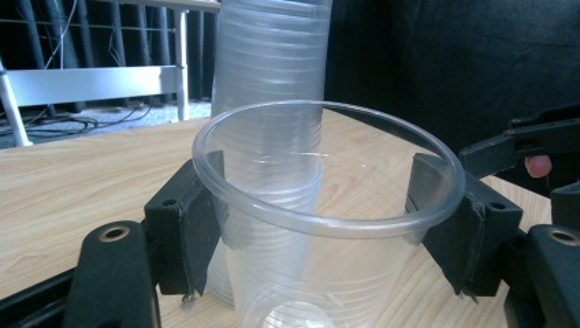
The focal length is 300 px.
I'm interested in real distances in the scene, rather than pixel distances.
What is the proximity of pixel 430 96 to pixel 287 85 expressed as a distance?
124.5 cm

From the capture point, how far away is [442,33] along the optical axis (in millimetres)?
1129

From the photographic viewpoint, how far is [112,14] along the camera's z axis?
1581mm

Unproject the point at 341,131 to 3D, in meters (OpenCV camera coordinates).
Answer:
(0.024, -0.014, 0.135)

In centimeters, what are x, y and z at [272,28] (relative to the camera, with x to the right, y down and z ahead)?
(-0.7, -5.7, 12.4)

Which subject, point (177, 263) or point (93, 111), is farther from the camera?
point (93, 111)

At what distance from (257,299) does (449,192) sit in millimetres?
60

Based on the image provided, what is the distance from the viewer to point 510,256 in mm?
71

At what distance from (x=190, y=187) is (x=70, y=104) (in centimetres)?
216.8

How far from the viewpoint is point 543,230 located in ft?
0.22

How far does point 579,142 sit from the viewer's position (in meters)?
0.19

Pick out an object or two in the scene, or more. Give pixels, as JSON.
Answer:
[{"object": "single clear plastic cup", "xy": [322, 226]}]

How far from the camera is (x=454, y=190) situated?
74 millimetres

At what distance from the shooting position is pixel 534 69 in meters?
0.99

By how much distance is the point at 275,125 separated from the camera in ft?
0.38

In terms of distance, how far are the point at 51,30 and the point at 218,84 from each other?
1948 millimetres

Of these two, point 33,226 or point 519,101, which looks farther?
point 519,101

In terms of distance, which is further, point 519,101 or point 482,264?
point 519,101
